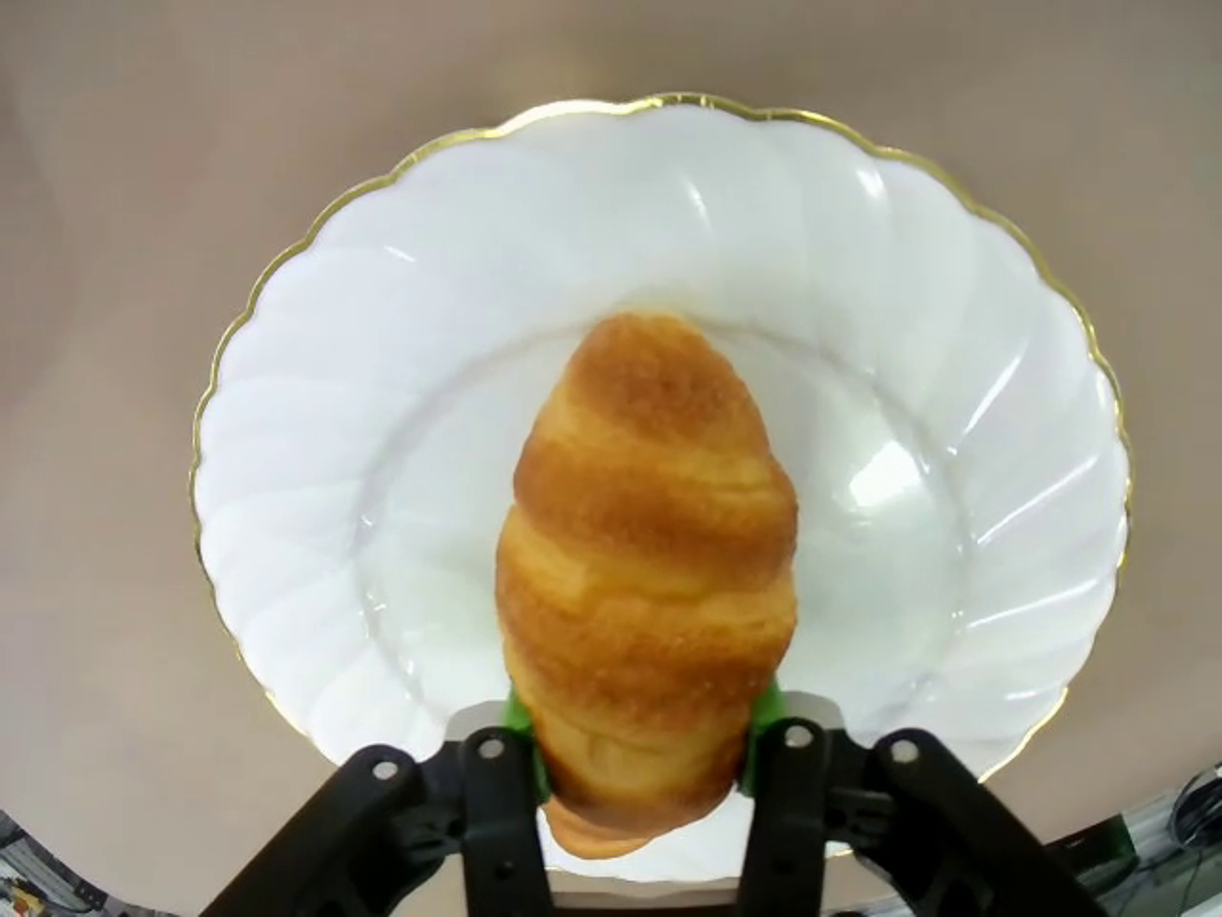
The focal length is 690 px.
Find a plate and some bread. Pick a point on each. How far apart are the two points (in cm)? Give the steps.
Plate: pixel (930, 381), depth ≈ 11.4 cm
Bread: pixel (652, 530), depth ≈ 9.7 cm
Gap in the image plane ≈ 5.7 cm
Depth gap = 11.4 − 9.7 = 1.7 cm
Straight-line distance = √(gap in the image plane² + depth gap²) = √(5.7² + 1.7²) = 5.9 cm
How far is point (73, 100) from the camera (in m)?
0.105
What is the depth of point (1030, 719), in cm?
15.3
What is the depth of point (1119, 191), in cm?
10.1
